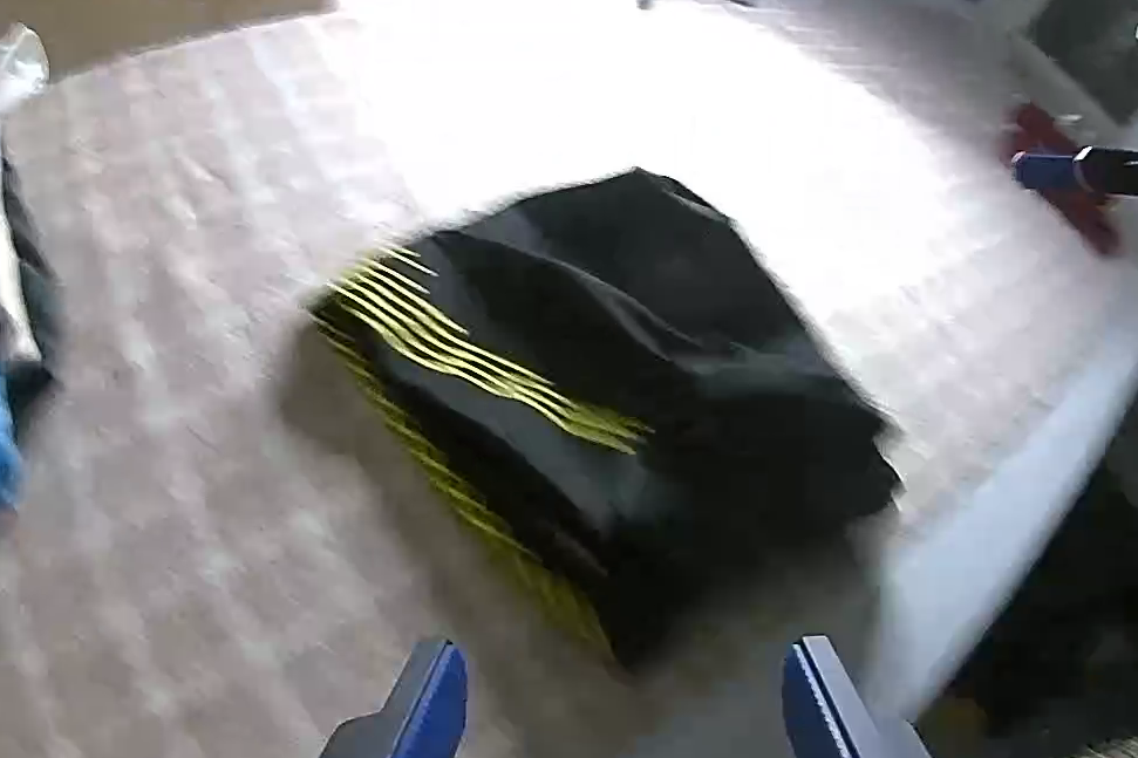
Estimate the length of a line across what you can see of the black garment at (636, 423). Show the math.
Real span ≈ 24.5 cm
Opposite edges: (474, 217), (759, 580)
Span in pixels = √((759 − 474)² + (580 − 217)²) = 462 px
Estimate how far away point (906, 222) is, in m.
0.63
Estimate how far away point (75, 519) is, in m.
0.24
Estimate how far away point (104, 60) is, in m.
0.35
